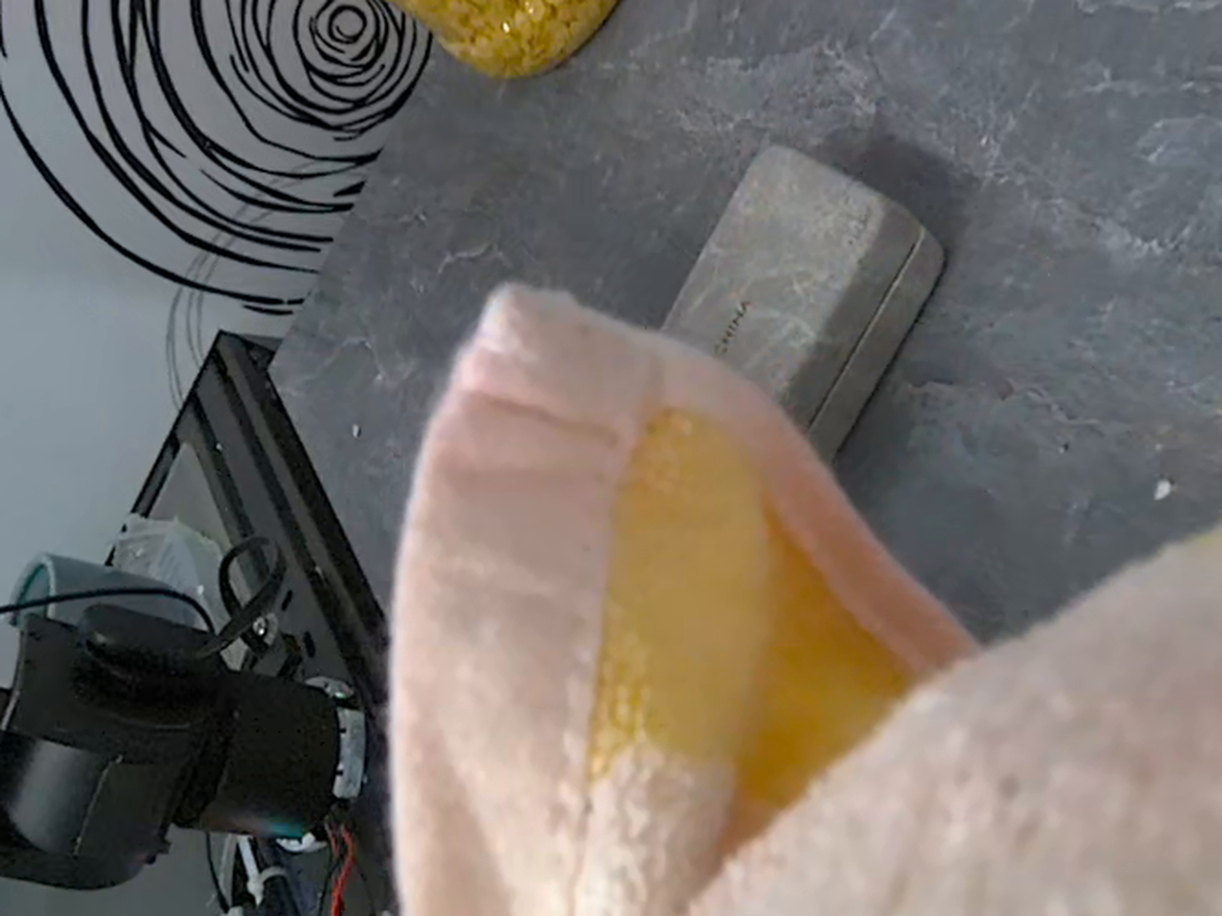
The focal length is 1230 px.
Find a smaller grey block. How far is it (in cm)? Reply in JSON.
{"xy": [816, 272], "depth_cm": 36.4}
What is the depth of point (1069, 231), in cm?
34.7
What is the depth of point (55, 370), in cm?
71.0
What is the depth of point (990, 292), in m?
0.361
